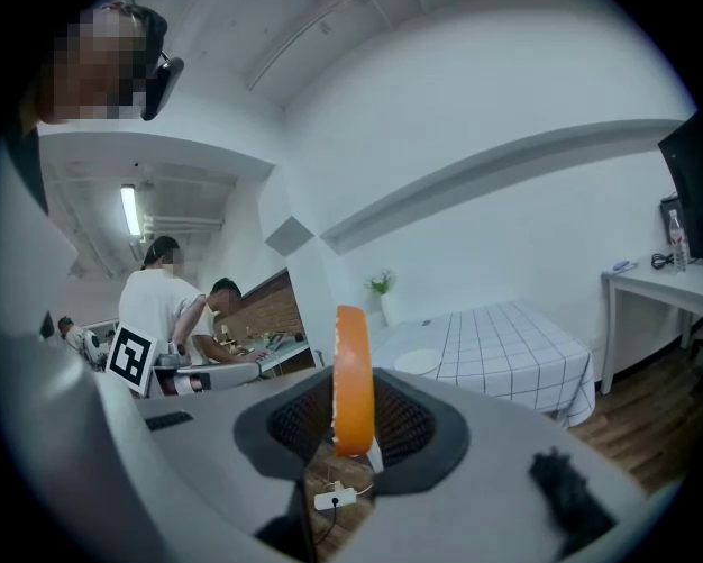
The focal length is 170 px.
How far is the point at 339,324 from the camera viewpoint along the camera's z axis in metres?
0.109

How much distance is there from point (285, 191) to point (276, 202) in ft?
0.399

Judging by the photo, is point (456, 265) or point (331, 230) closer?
point (456, 265)

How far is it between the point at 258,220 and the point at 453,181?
1872 mm

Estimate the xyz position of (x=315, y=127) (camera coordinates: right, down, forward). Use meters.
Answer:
(-0.296, -1.226, 1.063)

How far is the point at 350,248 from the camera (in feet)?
3.884

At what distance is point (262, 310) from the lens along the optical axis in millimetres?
2148

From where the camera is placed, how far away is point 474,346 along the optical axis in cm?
45.0

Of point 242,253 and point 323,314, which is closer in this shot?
point 323,314

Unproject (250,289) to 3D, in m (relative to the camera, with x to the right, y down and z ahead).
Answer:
(-1.275, 0.099, 1.973)

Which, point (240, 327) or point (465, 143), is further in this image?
point (240, 327)

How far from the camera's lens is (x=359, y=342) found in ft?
0.330

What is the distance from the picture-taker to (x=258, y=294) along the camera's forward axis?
2138 mm

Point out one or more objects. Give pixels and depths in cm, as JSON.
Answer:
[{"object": "plate", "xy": [418, 361], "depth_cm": 49.0}]

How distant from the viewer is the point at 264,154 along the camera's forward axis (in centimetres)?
105.7

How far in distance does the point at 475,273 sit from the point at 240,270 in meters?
2.566

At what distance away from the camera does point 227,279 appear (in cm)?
123.0

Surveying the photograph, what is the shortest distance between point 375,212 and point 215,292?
4.401 ft
